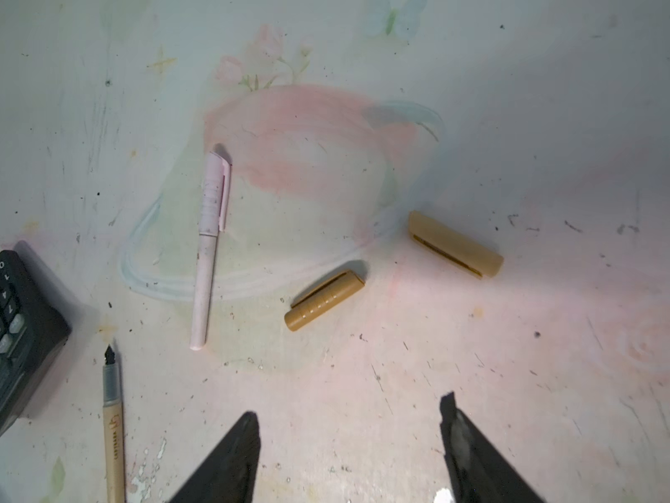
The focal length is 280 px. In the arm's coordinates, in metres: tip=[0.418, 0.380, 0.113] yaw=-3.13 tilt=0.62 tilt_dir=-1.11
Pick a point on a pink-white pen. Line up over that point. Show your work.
Pink-white pen: at (219, 170)
Going straight down, the gripper lands at: (387, 360)
Offset right in the image ≈ -0.121 m
Offset up in the image ≈ 0.125 m
Image right, in the arm's axes = (cos(yaw), sin(yaw)) = (cos(-3.13), sin(-3.13)) = (-1.000, -0.012)
Image up, in the arm's axes = (-sin(yaw), cos(yaw)) = (0.012, -1.000)
Move = offset right × image right + offset up × image up = -0.121 × (-1.000, -0.012) + 0.125 × (0.012, -1.000) = (0.122, -0.124) m
New position = tip + move = (0.418, 0.380) + (0.122, -0.124) = (0.540, 0.256) m
Length of the move = √(0.122² + (-0.124)²) = 0.174 m
Lined up already (within 0.02 m)? 0.174 ≥ 0.02, so no
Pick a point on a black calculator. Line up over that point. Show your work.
Black calculator: at (12, 332)
Going straight down, the gripper lands at: (387, 360)
Offset right in the image ≈ -0.309 m
Offset up in the image ≈ 0.011 m
Image right, in the arm's axes = (cos(yaw), sin(yaw)) = (cos(-3.13), sin(-3.13)) = (-1.000, -0.012)
Image up, in the arm's axes = (-sin(yaw), cos(yaw)) = (0.012, -1.000)
Move = offset right × image right + offset up × image up = -0.309 × (-1.000, -0.012) + 0.011 × (0.012, -1.000) = (0.309, -0.007) m
New position = tip + move = (0.418, 0.380) + (0.309, -0.007) = (0.727, 0.373) m
Length of the move = √(0.309² + (-0.007)²) = 0.309 m
Lined up already (within 0.02 m)? 0.309 ≥ 0.02, so no
